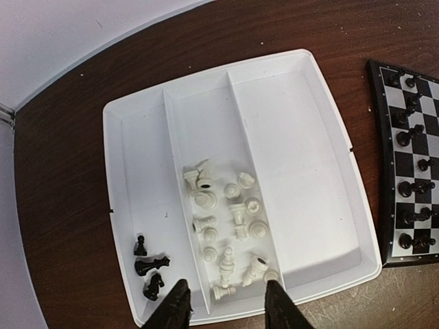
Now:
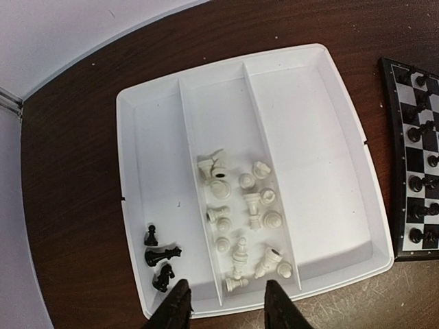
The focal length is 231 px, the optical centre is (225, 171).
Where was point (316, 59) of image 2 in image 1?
[301, 65]
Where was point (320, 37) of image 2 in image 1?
[307, 41]
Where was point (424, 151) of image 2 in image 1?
[414, 155]
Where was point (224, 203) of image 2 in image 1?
[210, 213]
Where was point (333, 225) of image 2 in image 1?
[319, 233]
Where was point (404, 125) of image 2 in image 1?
[393, 129]
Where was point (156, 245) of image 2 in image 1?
[146, 255]
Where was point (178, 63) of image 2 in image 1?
[163, 73]
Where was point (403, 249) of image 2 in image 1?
[393, 255]
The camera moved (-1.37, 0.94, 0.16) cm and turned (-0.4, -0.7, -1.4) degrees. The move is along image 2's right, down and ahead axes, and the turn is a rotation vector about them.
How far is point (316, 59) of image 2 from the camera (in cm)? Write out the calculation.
Match in image 1: (301, 65)
Lens distortion: too large to triangulate
Estimated depth ≈ 26.0 cm
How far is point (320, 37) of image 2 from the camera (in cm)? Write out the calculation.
Match in image 1: (307, 41)
Lens distortion: too large to triangulate
Estimated depth ≈ 29.0 cm
